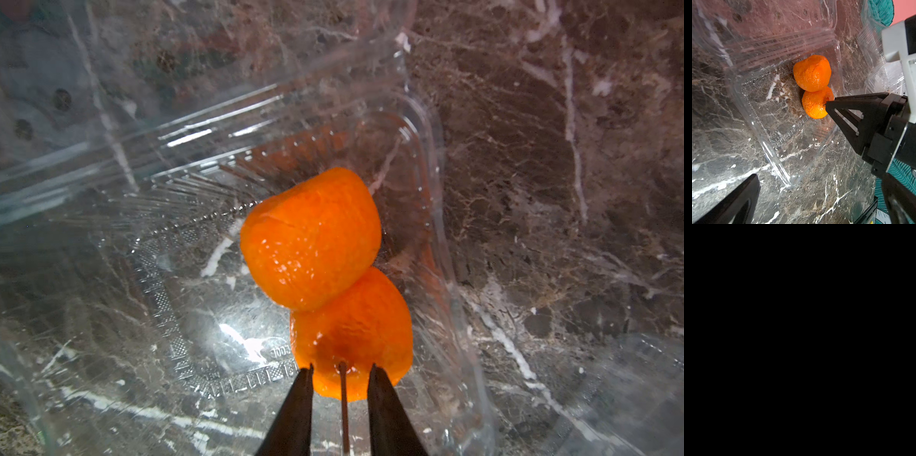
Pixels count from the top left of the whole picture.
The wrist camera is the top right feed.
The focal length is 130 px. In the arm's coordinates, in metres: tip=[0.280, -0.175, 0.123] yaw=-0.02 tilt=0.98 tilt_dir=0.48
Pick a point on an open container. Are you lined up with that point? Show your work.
Open container: pixel (771, 155)
Going straight down, the gripper lands at: (752, 147)
Error right in the picture: about 0.025 m
Error up in the picture: about -0.016 m
Picture right, in the arm's axes = (cos(yaw), sin(yaw)) = (cos(-0.02), sin(-0.02)) = (1.000, -0.020)
Picture up, in the arm's axes = (-sin(yaw), cos(yaw)) = (0.020, 1.000)
Move = error right * picture right + error up * picture up = 0.025 * (1.000, -0.020) + (-0.016) * (0.020, 1.000) = (0.025, -0.017) m
Goal = tip + move = (0.280, -0.175) + (0.025, -0.017) = (0.305, -0.192) m
Distance to move = sqrt(0.025^2 + (-0.017)^2) = 0.030 m
Lined up (within 0.02 m)? 0.030 >= 0.02, so no
